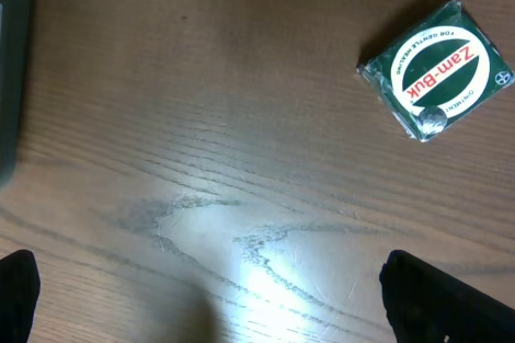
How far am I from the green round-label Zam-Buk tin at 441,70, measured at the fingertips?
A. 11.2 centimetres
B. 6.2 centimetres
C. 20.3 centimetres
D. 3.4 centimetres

C.

